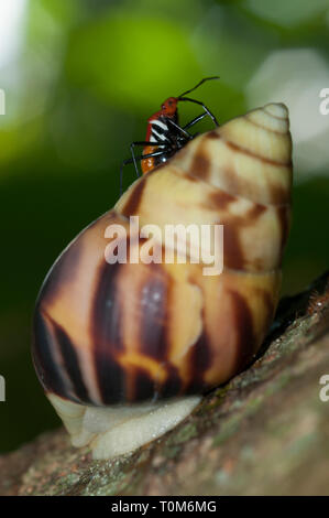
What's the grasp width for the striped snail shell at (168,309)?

29 mm

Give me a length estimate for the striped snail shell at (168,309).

55 mm

